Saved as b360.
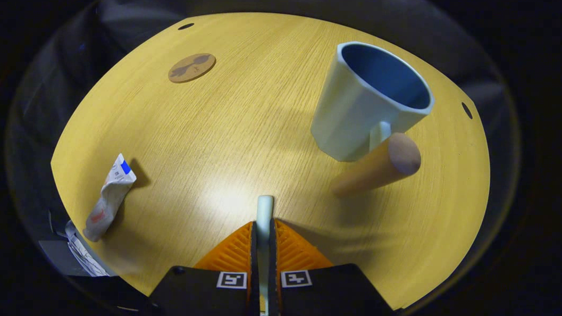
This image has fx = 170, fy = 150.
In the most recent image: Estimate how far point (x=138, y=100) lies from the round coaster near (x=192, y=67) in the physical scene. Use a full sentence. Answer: A straight line from the round coaster near (x=192, y=67) to point (x=138, y=100) would be 11.0 cm long.
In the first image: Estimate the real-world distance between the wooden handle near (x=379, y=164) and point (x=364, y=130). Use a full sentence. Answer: The straight-line distance between the wooden handle near (x=379, y=164) and point (x=364, y=130) is 4.4 cm.
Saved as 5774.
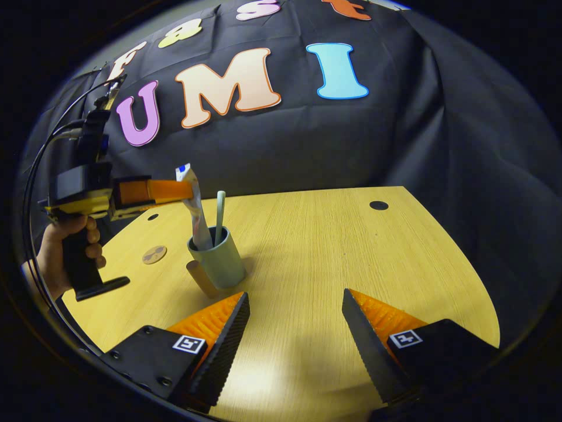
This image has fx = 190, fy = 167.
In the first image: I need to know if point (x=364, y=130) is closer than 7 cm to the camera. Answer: Nope.
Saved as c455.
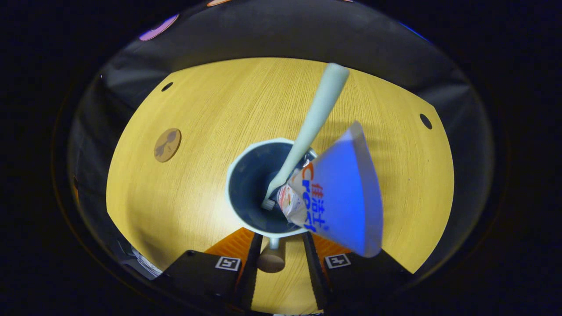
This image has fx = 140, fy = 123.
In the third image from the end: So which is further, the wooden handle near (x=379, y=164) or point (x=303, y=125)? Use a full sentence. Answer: Of the pair the wooden handle near (x=379, y=164) and point (x=303, y=125), the one farther out is point (x=303, y=125).
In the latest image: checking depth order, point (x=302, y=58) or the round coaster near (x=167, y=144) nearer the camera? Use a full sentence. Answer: Between the round coaster near (x=167, y=144) and point (x=302, y=58), the nearer to the camera turns out to be the round coaster near (x=167, y=144).
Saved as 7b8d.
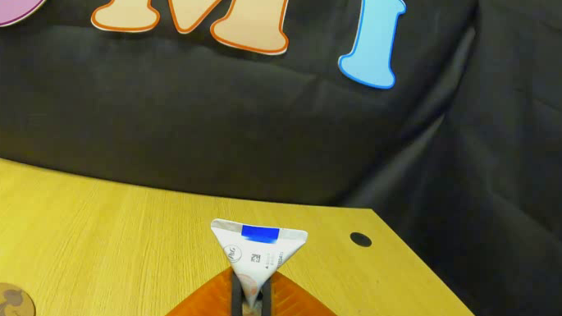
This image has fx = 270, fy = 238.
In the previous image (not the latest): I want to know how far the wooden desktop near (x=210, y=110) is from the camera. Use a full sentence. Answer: Relative to the camera, the wooden desktop near (x=210, y=110) sits at a depth of 25.0 cm.
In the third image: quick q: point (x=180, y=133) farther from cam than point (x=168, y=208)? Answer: Yep.
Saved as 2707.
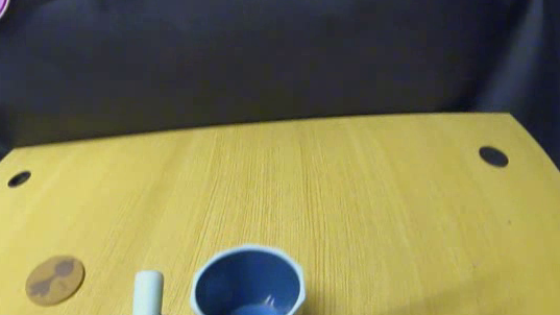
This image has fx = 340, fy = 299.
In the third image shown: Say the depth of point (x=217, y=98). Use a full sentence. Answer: Measured from the camera, point (x=217, y=98) is 26.1 cm away.
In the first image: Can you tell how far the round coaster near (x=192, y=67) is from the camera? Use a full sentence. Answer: The distance between the lens and the round coaster near (x=192, y=67) is 21.1 cm.
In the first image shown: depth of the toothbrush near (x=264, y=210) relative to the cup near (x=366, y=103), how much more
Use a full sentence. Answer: Measured from the camera, the toothbrush near (x=264, y=210) sits behind the cup near (x=366, y=103) by 5.7 cm.
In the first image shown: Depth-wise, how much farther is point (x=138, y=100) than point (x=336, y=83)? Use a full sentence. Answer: Taking point (x=336, y=83) as the reference, point (x=138, y=100) is farther away by 9.3 cm.
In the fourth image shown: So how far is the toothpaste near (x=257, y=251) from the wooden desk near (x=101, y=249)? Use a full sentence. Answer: In the real scene, the toothpaste near (x=257, y=251) and the wooden desk near (x=101, y=249) are separated by 31.0 cm, point to point.
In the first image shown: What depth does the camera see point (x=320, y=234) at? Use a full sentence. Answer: Judging by eye, point (x=320, y=234) is 14.2 cm from the camera.
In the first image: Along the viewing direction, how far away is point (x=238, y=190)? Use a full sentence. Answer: Seen from the camera, point (x=238, y=190) lies at a depth of 15.4 cm.
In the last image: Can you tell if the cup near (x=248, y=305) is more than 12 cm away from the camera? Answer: Yep.
